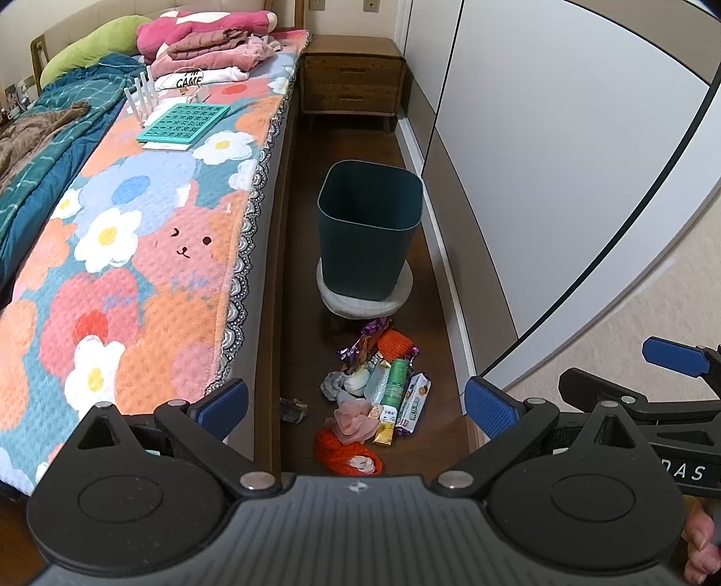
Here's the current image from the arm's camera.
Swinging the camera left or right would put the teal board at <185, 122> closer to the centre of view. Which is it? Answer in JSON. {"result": "left"}
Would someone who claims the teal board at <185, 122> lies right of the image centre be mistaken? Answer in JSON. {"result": "yes"}
